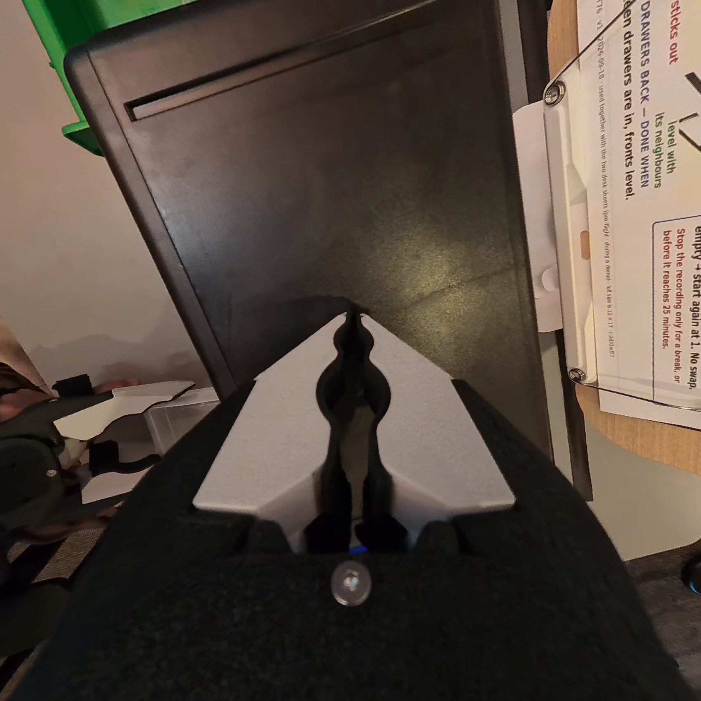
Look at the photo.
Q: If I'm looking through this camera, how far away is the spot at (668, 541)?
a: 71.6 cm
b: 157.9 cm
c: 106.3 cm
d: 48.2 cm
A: d
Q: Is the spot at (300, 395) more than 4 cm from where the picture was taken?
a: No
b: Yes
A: b
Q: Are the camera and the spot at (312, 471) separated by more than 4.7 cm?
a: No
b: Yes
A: b
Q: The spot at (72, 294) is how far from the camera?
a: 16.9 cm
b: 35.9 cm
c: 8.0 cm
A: b
